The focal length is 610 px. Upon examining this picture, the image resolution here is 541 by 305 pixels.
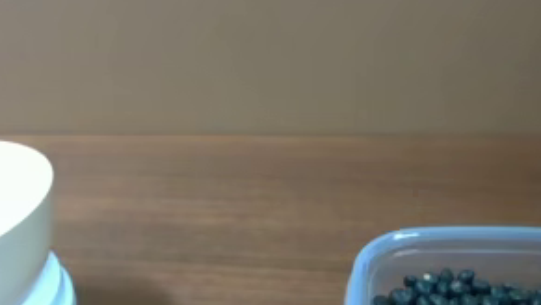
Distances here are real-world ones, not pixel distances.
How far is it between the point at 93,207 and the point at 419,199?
282 mm

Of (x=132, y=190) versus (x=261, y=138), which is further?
(x=261, y=138)

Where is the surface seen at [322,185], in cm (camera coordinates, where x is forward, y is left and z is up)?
(54.2, -4.7, -2.9)

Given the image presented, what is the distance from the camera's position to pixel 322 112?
2.074 feet

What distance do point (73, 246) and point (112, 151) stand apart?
175 millimetres

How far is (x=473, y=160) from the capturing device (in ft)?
1.849

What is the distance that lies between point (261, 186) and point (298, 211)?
54 millimetres

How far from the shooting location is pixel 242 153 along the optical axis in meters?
0.612

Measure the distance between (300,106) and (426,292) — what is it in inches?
13.59

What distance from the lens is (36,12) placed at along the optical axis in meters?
0.629

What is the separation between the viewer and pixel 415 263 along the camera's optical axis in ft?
1.095

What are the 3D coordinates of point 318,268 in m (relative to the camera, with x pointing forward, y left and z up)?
(0.434, -0.035, -0.083)

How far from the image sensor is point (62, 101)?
0.674m

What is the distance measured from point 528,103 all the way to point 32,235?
0.478 m

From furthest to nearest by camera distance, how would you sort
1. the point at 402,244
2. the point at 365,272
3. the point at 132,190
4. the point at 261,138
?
the point at 261,138 > the point at 132,190 > the point at 402,244 > the point at 365,272

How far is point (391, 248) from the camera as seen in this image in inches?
12.93

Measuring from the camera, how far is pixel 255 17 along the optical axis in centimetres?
59.7

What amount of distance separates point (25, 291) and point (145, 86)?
342 mm

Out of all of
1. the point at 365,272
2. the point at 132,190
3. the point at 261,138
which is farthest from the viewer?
the point at 261,138

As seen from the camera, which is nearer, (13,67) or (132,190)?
(132,190)

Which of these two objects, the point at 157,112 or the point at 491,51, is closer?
the point at 491,51

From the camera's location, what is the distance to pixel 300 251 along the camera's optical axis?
1.482 feet

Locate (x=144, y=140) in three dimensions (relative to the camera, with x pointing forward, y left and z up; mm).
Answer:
(655, 137, 13)
